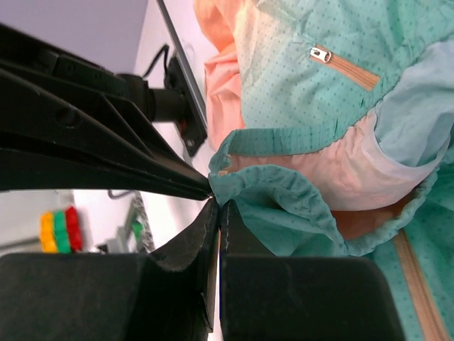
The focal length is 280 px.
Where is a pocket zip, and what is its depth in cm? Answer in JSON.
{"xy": [430, 321], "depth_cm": 16.4}
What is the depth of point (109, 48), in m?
0.713
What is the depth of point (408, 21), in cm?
18.1
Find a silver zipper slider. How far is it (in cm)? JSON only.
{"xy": [322, 55], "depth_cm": 23.7}
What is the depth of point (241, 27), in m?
0.296
